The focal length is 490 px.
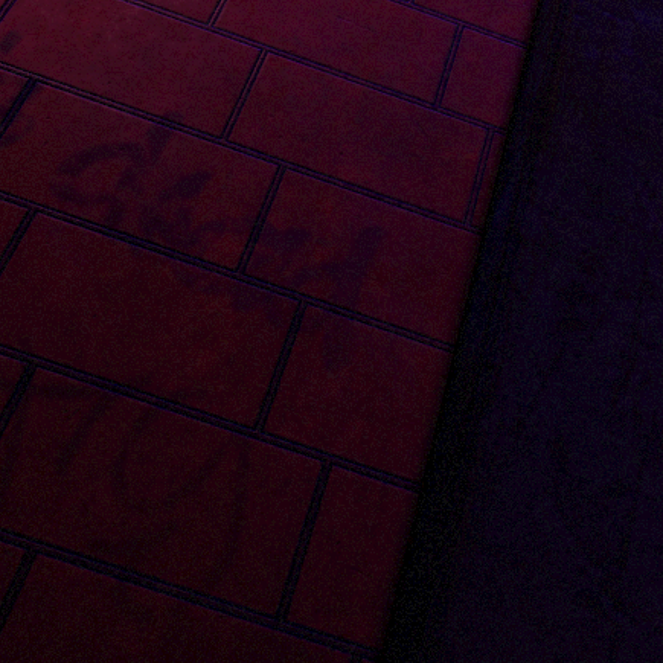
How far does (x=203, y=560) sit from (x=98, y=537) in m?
0.32

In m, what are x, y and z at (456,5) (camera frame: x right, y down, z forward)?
(0.57, -1.49, 2.25)

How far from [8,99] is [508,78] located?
2.03 m

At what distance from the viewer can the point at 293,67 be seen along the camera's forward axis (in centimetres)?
203

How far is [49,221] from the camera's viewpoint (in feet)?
5.60

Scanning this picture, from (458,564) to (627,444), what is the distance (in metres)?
0.61

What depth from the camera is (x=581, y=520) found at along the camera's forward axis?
132 cm

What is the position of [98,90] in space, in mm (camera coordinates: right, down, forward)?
(-900, -928, 1883)

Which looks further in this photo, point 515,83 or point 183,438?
point 515,83

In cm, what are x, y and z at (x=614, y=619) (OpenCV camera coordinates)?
(73, 75, 126)

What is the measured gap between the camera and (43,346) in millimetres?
1582

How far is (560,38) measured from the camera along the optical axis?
72.0 inches

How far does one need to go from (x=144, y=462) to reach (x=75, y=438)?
0.23m

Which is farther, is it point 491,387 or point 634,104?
point 634,104

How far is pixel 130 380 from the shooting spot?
1.59 meters

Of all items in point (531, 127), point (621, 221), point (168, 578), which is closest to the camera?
point (168, 578)

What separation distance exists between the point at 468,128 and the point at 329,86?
0.60 metres

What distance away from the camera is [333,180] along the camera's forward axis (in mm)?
1897

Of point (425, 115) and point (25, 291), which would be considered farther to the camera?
point (425, 115)

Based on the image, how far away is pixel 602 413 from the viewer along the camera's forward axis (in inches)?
55.8

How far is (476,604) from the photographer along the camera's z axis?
4.03ft

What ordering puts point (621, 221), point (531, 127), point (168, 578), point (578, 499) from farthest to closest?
point (531, 127), point (621, 221), point (168, 578), point (578, 499)

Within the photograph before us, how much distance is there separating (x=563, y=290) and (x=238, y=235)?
3.65 feet
